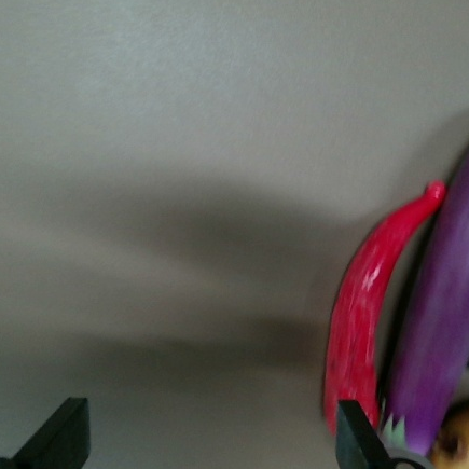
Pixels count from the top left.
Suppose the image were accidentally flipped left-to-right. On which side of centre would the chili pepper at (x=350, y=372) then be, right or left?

left

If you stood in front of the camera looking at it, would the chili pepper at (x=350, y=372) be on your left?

yes

